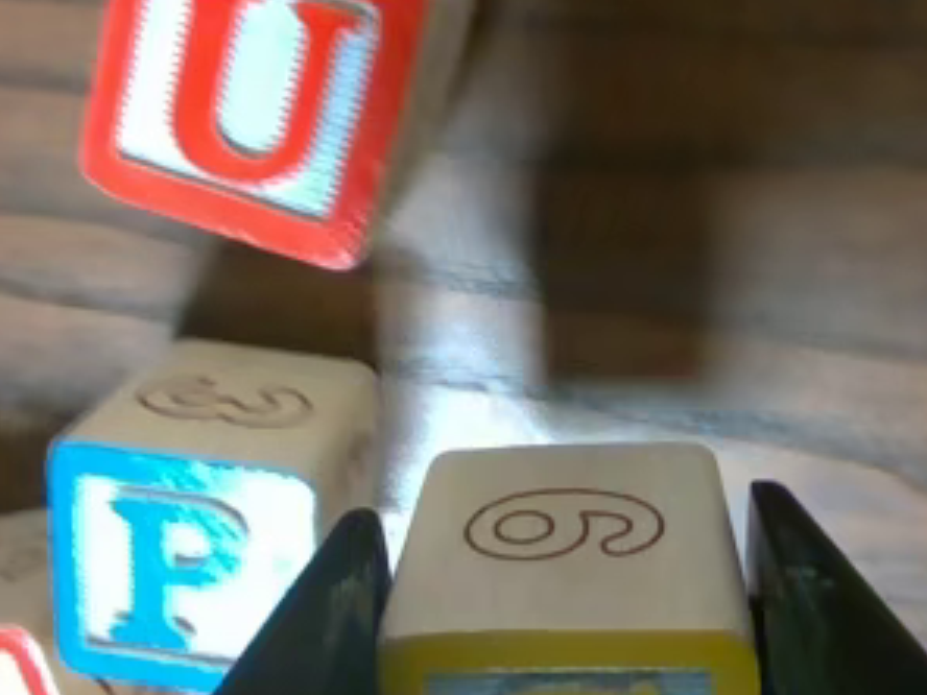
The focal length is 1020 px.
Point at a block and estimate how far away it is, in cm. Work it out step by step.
Location: (565, 627)
Edge pixels: (386, 615), (750, 615)
Size in pixels = 750 - 386 = 364 px
Real size ≈ 2.9 cm
Distance = focal length * real size / size in pixels = 1020 * 2.9 / 364 = 8.1 cm
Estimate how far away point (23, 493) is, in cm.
14.8
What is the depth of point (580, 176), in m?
0.129
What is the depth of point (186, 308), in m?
0.138
